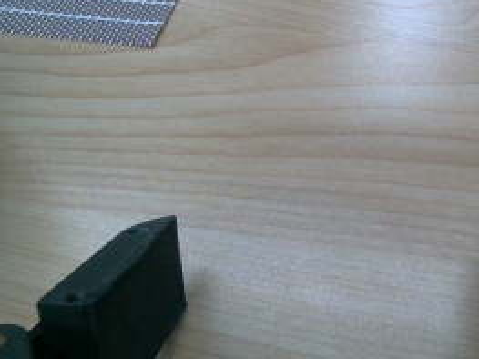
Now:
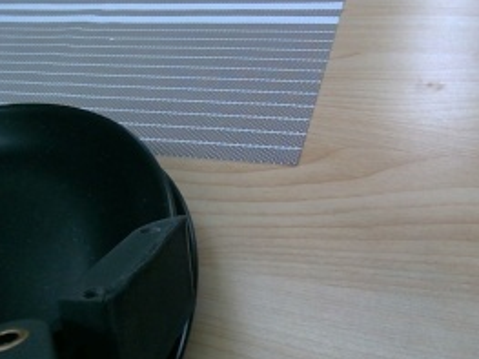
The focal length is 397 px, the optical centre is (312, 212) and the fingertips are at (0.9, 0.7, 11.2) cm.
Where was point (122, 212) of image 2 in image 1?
out of view
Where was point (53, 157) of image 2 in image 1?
out of view
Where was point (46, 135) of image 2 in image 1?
out of view
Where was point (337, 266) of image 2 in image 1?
[189, 195]
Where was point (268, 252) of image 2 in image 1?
[85, 172]
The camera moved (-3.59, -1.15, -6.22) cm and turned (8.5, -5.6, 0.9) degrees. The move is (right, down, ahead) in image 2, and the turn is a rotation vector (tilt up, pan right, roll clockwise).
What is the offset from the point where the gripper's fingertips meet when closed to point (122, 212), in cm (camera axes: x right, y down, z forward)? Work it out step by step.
Same point in image 1: out of view, so can't triangulate
Estimated depth ~ 19.0 cm
Right of the camera = (x - centre x) * depth / focal length = (122 - 312) * 19.0 / 397 = -9.1 cm
Down from the camera = (y - centre y) * depth / focal length = (212 - 212) * 19.0 / 397 = 0.0 cm
From the fingertips = (right, down, depth) - fingertips = (-9.1, 0.0, 19.0) - (0.9, 0.7, 11.2) = (-10.0, -0.7, 7.8) cm
Between the fingers? no
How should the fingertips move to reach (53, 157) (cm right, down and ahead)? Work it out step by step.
Same point in image 1: out of view, so can't triangulate
Estimated depth ~ 21.1 cm
Right of the camera ~ -13.9 cm
Down from the camera ~ -3.0 cm
From the fingertips = (right, down, depth) - fingertips = (-13.9, -3.0, 21.1) - (0.9, 0.7, 11.2) = (-14.8, -3.7, 9.9) cm
Between the fingers? no
